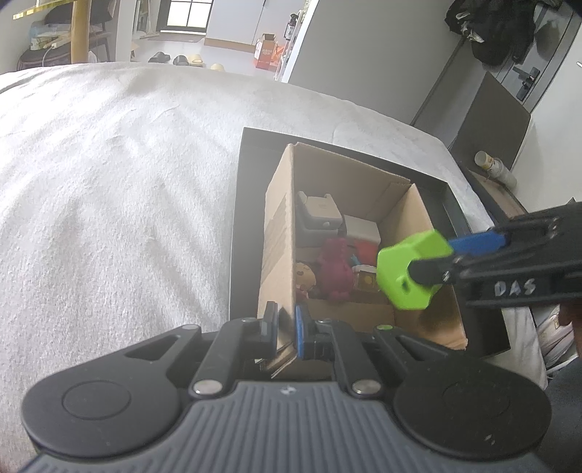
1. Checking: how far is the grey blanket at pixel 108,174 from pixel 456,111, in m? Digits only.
1.740
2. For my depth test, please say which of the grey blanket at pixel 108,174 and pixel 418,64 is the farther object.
pixel 418,64
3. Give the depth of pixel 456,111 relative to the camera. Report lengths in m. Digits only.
1.258
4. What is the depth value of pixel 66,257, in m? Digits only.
0.220
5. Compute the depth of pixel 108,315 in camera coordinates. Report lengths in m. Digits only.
0.207
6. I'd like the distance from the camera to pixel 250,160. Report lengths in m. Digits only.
0.381
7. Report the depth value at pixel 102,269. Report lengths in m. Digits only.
0.229
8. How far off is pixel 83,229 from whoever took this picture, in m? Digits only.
0.244
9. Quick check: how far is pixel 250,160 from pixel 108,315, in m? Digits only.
0.280
